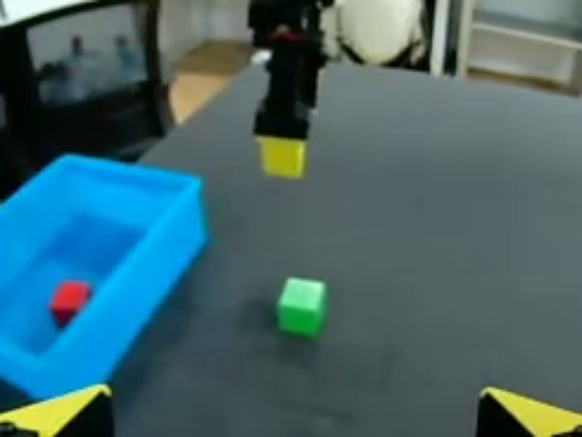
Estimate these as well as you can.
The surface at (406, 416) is 0.00 m above the table.
